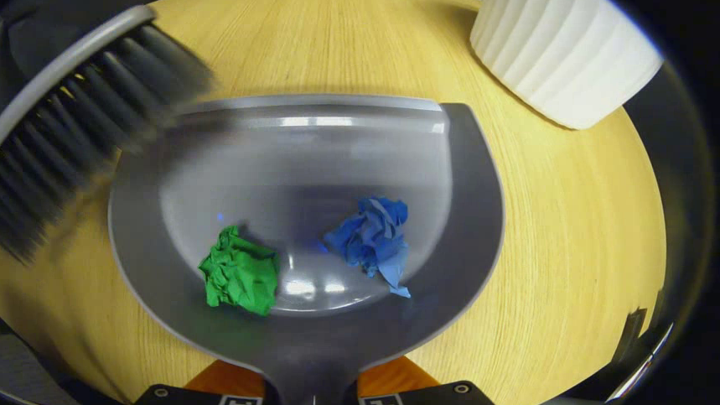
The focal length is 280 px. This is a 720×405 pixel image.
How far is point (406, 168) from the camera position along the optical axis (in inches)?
7.11

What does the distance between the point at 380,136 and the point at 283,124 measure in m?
0.06

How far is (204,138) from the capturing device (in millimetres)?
157

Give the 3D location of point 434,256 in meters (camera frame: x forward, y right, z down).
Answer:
(0.163, 0.047, 0.035)

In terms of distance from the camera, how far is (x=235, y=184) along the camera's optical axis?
16.0 centimetres

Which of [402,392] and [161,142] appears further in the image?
[161,142]

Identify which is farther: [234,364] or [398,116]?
[398,116]

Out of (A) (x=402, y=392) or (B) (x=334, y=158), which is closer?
(A) (x=402, y=392)

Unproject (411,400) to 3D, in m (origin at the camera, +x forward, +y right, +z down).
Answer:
(0.064, 0.021, 0.067)

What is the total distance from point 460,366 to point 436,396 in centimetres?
12.7

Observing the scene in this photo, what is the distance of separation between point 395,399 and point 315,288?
0.10m

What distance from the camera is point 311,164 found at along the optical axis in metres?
0.17

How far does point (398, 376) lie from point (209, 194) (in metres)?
0.15

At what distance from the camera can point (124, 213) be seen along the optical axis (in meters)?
0.11

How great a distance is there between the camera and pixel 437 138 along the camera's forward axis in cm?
18.9

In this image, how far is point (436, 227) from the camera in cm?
17.2

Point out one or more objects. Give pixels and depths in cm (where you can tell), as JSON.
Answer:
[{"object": "green paper ball", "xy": [240, 282]}, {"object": "broom", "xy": [62, 135]}, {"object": "dustpan", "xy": [304, 239], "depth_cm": 15.9}, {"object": "garbage bin", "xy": [561, 46]}]

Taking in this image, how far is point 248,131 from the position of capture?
0.540 feet
